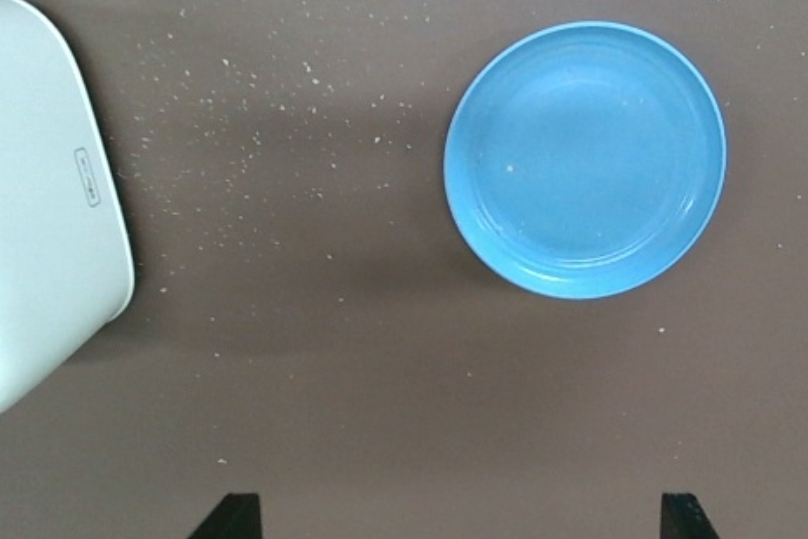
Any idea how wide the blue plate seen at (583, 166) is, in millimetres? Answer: Somewhere near 199mm.
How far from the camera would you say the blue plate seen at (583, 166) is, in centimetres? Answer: That's 49.1cm.
